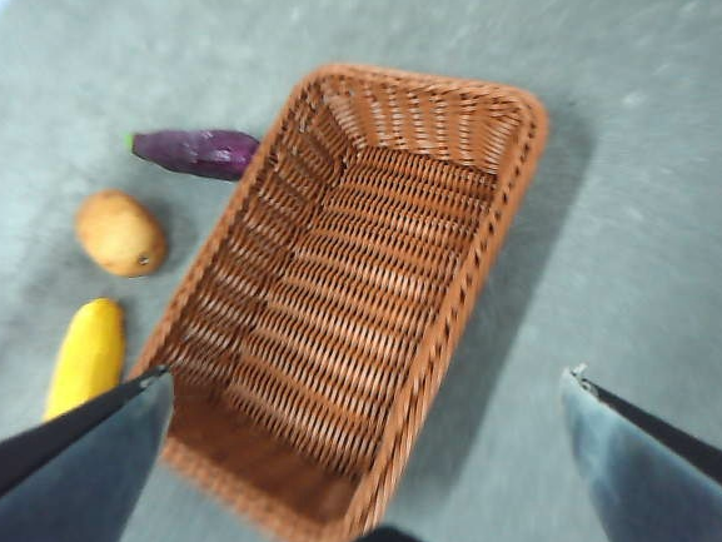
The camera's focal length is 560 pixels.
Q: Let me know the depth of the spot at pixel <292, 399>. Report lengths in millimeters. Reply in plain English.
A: It's roughly 377 millimetres from the lens.
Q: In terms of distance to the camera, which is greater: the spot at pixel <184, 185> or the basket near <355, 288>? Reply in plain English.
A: The spot at pixel <184, 185> is farther.
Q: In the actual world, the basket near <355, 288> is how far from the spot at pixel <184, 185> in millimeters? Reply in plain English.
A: roughly 213 millimetres
